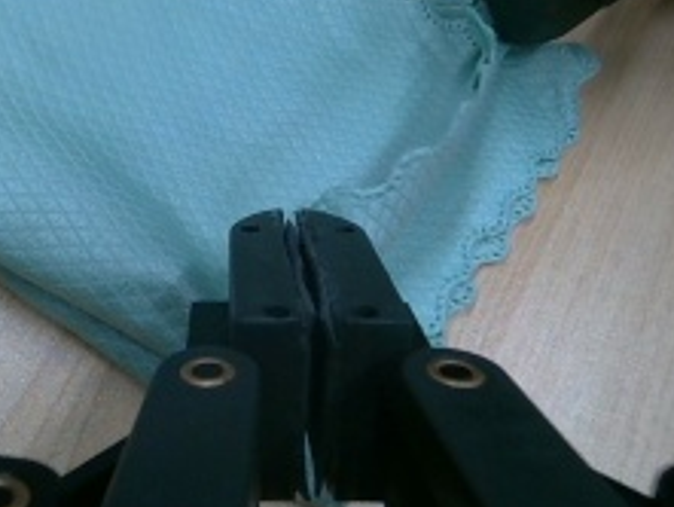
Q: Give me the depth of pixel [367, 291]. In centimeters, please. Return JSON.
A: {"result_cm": 8.2}
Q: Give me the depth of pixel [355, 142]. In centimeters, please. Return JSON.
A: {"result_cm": 14.5}
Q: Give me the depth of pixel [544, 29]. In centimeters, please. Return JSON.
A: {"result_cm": 15.3}
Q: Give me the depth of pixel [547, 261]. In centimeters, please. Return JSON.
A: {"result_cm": 14.9}
